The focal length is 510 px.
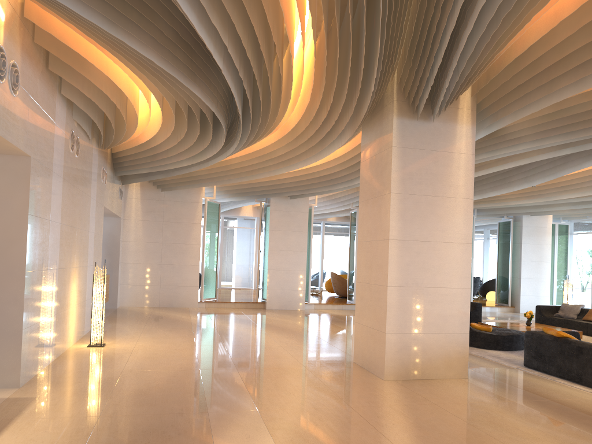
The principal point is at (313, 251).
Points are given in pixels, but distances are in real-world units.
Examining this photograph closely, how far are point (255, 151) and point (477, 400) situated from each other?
7.53 metres

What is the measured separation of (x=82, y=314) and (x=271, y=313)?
636cm

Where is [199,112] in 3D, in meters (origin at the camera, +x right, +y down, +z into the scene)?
(-1.82, -2.23, 8.20)

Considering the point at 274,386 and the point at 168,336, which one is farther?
the point at 168,336

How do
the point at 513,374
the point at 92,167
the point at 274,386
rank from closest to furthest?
the point at 274,386 < the point at 513,374 < the point at 92,167

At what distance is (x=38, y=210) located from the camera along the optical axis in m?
6.17

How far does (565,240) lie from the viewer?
64.0ft

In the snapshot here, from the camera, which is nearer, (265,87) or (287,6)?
(287,6)

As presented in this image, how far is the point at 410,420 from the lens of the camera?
5083mm

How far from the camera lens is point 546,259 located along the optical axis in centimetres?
1872

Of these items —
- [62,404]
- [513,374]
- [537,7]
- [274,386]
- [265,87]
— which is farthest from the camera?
[265,87]

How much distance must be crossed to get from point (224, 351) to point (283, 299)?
778cm

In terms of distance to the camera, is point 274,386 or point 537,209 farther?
point 537,209

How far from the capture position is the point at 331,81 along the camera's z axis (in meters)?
7.21

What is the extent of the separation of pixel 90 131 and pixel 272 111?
130 inches

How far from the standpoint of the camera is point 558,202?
1473 centimetres

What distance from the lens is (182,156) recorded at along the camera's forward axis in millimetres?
10780

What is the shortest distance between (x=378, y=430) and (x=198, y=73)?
443cm

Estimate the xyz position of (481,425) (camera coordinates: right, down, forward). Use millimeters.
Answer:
(1640, 1700, 5019)

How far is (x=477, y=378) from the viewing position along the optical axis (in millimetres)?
7158

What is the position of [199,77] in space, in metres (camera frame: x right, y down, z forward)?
(-1.35, -2.07, 6.08)

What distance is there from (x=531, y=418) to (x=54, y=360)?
6257 millimetres

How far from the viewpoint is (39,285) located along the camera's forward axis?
6.36 meters
